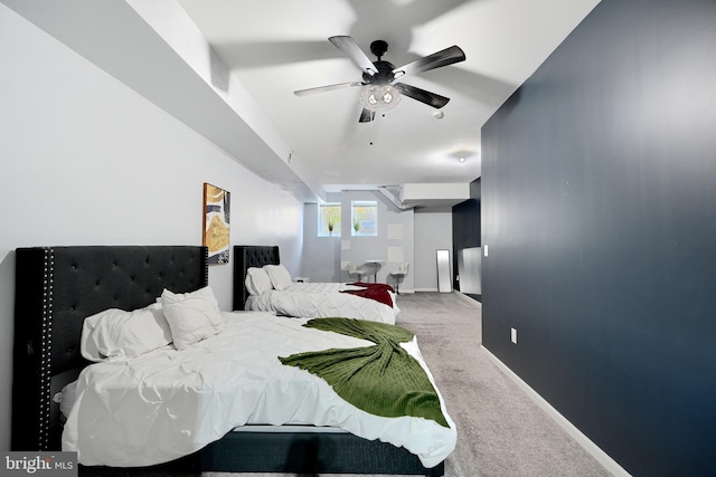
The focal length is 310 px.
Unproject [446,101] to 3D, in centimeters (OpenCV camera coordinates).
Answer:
(69, -107, 241)

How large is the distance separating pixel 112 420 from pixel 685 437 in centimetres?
255

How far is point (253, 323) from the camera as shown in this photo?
266 cm

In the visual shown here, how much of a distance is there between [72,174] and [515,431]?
3.14 meters

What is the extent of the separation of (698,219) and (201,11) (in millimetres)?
2724

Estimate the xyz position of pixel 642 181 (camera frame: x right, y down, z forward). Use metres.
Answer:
(1.39, -0.28, 1.51)

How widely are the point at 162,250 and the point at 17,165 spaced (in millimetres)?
1025

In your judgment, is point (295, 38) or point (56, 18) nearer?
point (56, 18)

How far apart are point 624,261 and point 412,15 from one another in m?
1.85

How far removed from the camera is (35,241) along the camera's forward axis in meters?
1.59

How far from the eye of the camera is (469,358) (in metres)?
3.38

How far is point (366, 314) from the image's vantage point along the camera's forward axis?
3.52m

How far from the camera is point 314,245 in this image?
8.24 m

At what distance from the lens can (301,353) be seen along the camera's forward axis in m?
1.94

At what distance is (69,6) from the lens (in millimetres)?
1453

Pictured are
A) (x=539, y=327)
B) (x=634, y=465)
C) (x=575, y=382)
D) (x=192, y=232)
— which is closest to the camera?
(x=634, y=465)

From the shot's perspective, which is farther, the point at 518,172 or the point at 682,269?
the point at 518,172

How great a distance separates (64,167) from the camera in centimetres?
174

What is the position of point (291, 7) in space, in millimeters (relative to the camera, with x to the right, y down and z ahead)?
(-394, -1370, 1841)

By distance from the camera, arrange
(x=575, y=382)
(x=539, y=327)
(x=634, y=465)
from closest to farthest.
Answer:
(x=634, y=465) → (x=575, y=382) → (x=539, y=327)

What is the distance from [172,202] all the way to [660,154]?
3218mm

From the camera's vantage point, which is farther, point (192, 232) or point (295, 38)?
point (192, 232)

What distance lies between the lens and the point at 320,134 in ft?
12.8
